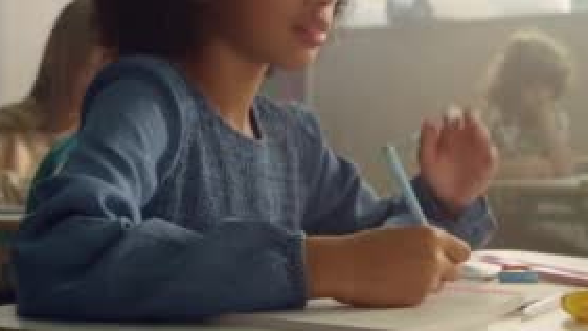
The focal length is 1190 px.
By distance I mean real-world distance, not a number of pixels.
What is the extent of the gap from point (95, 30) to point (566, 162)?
2.77m

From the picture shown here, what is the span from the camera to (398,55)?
487 centimetres

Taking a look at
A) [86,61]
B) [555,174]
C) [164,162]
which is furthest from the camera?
[555,174]

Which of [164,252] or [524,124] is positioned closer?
[164,252]

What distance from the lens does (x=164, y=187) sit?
105 centimetres

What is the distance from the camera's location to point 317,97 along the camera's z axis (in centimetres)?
523

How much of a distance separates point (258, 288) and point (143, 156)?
213 mm

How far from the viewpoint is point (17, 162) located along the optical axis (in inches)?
107

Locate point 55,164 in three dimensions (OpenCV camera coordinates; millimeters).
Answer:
(-312, -1, 1549)

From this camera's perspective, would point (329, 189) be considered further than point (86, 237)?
Yes

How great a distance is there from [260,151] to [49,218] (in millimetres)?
359

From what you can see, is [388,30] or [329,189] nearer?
[329,189]

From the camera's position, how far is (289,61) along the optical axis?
1.14m

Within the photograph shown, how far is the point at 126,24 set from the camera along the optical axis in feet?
4.06

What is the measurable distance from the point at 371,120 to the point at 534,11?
0.88m

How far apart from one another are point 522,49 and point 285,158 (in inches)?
119

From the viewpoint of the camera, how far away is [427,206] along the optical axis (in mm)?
1195

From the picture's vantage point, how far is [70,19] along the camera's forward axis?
257cm

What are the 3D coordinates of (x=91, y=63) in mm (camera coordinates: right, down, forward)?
(-446, -223, 2595)

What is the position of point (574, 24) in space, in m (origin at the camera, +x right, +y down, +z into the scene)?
(1.00, -0.51, 4.29)

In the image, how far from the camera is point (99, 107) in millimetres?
1003

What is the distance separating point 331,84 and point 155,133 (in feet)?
13.7

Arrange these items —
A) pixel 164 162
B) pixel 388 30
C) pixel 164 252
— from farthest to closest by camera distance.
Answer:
pixel 388 30, pixel 164 162, pixel 164 252
